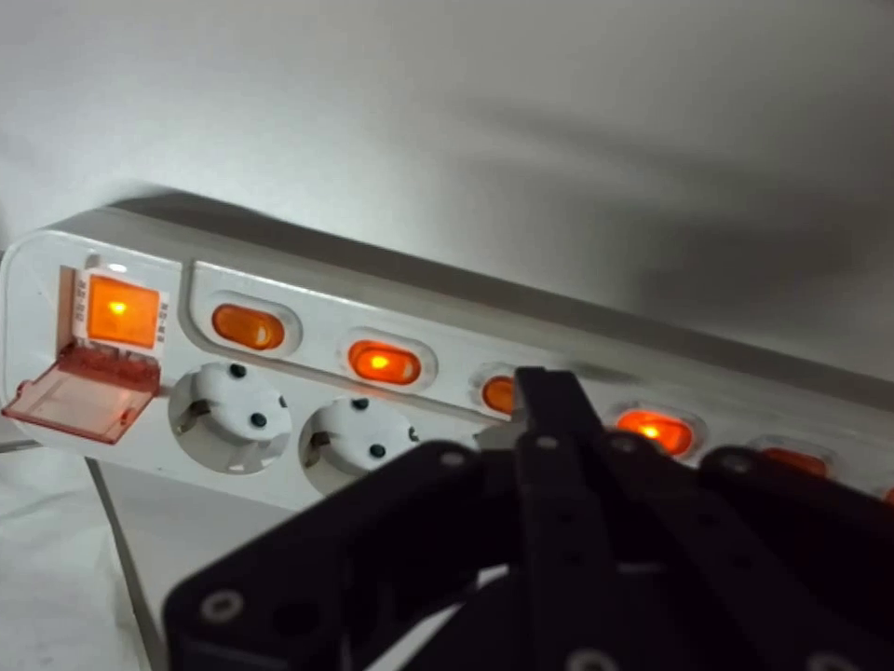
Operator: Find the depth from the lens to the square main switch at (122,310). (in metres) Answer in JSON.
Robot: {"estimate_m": 0.209}
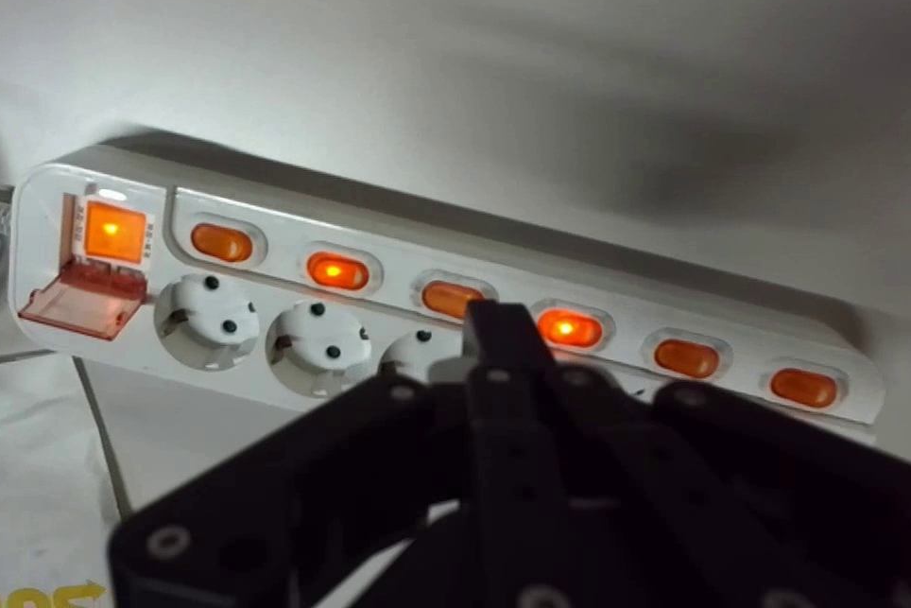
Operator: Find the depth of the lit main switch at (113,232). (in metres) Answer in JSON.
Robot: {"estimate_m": 0.250}
